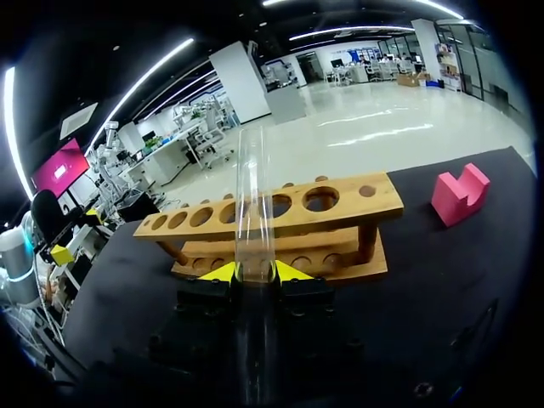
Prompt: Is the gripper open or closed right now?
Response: It looks closed around a clear tube.

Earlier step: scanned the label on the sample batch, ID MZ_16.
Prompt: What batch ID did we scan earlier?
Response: MZ_16

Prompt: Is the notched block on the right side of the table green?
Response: No, it's pink.

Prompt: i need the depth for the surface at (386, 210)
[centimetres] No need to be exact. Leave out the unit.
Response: 7

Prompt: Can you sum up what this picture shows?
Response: A wrist view of a gripper with yellow tips holding a clear tube in front of a wooden rack with round holes on a dark table, with a bright office or lab behind.

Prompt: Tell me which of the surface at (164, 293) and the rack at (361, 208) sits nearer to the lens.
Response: rack at (361, 208)

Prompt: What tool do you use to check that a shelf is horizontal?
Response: A spirit level.

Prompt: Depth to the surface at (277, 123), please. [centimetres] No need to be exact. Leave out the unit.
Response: 348

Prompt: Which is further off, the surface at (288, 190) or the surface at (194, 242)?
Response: surface at (194, 242)

